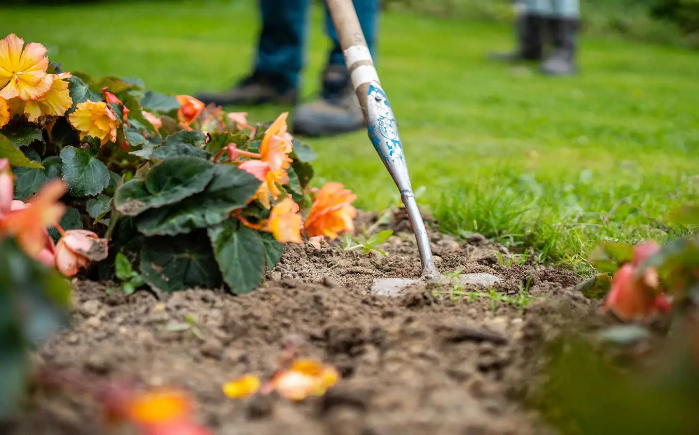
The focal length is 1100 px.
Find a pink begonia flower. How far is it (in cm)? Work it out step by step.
Location: (79, 250)
Edge pixels: (56, 262), (105, 238)
Span in pixels = √((105 - 56)² + (262 - 238)²) = 55 px
Physical span ≈ 5.7 cm
Depth = focal length × physical span / span in pixels = 1100 × 5.7 / 55 = 114.0 cm
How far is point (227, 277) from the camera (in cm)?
117.5
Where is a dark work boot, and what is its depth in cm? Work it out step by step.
Location: (254, 92)
Edge pixels: (194, 97), (295, 90)
Span in pixels = √((295 - 194)² + (97 - 90)²) = 101 px
Physical span ≈ 25.7 cm
Depth = focal length × physical span / span in pixels = 1100 × 25.7 / 101 = 279.9 cm
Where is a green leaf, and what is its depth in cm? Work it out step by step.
Location: (202, 205)
Edge pixels: (141, 231), (257, 178)
Span in pixels = √((257 - 141)² + (231 - 178)²) = 128 px
Physical span ≈ 13.9 cm
Depth = focal length × physical span / span in pixels = 1100 × 13.9 / 128 = 119.5 cm
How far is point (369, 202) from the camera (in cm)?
180.8
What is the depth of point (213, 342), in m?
1.075
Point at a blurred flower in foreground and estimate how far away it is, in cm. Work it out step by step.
Location: (637, 288)
Edge pixels: (628, 321), (649, 242)
Span in pixels = √((649 - 628)² + (321 - 242)²) = 82 px
Physical span ≈ 7.5 cm
Depth = focal length × physical span / span in pixels = 1100 × 7.5 / 82 = 100.6 cm
